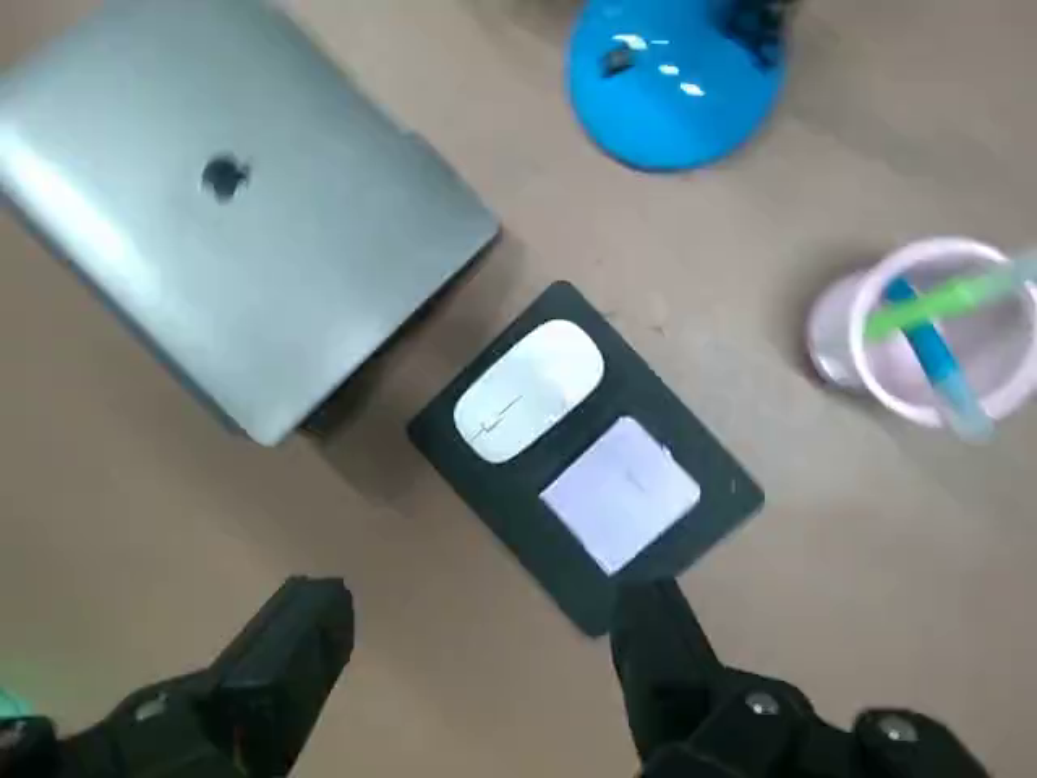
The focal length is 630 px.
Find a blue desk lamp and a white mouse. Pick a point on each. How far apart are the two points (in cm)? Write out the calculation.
Blue desk lamp: at (674, 80), depth ≈ 40.4 cm
White mouse: at (553, 368), depth ≈ 41.5 cm
Gap in the image plane ≈ 20.3 cm
Depth gap = 41.5 - 40.4 = 1.1 cm
Straight-line distance = √(gap in the image plane² + depth gap²) = √(20.3² + 1.1²) = 20.3 cm
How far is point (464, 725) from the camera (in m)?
0.47
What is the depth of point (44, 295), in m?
0.51
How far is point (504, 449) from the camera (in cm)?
42.9
